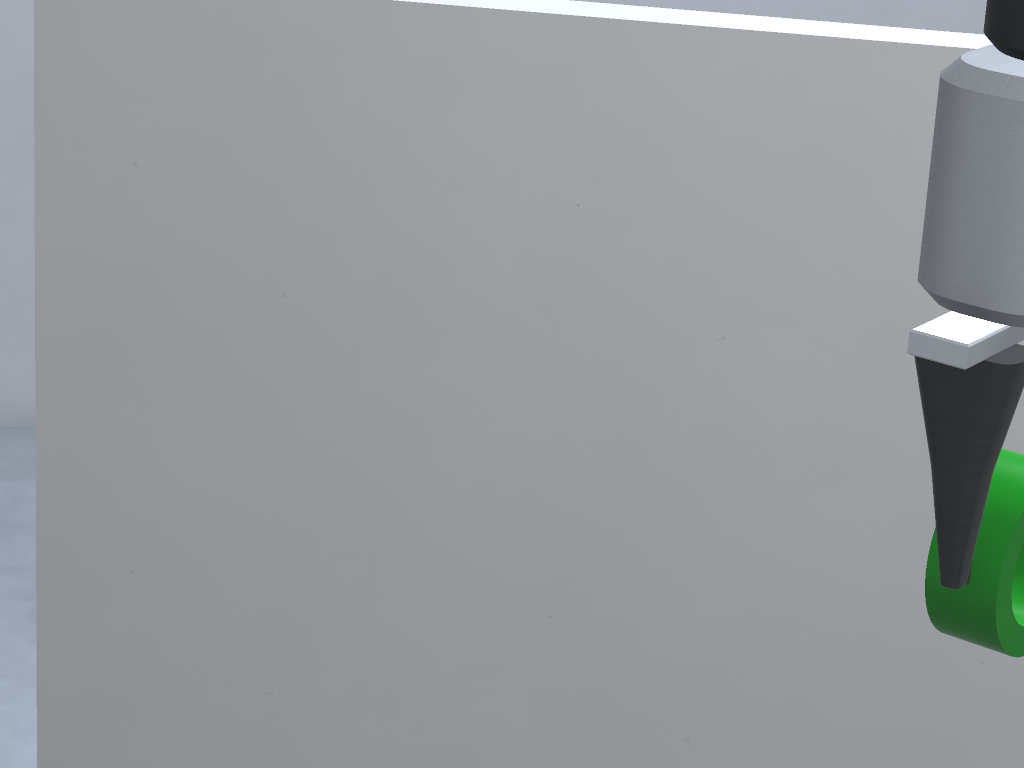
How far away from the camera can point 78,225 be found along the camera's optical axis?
816 mm

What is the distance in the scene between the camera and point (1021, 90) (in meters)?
0.59

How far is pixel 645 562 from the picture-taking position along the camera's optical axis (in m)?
0.83

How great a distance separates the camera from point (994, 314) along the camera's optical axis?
1.997 ft

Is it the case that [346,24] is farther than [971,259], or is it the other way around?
[346,24]

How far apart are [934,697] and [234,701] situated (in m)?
0.22

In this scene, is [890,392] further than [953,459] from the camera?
Yes

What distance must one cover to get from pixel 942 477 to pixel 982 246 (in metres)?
0.06

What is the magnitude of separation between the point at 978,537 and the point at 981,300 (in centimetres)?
6.4

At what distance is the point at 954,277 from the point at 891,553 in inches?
8.65

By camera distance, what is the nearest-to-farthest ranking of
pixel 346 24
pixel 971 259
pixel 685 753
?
1. pixel 971 259
2. pixel 346 24
3. pixel 685 753

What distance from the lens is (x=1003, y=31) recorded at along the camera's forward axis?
0.61 m

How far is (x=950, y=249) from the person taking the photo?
2.002ft

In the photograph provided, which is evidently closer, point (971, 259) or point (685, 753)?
point (971, 259)

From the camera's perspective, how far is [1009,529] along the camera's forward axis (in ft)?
2.09

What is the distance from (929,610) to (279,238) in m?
0.25

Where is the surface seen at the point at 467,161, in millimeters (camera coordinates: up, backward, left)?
(65, -794, 13)

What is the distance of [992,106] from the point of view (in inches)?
23.40

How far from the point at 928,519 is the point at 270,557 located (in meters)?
0.20

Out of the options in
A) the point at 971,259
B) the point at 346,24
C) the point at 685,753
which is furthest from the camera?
the point at 685,753

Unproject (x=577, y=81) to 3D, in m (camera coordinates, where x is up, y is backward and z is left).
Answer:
(0.087, -0.781, -0.019)

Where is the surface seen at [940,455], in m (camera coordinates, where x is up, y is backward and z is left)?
(-0.016, -0.623, -0.098)

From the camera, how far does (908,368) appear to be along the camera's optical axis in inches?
31.38
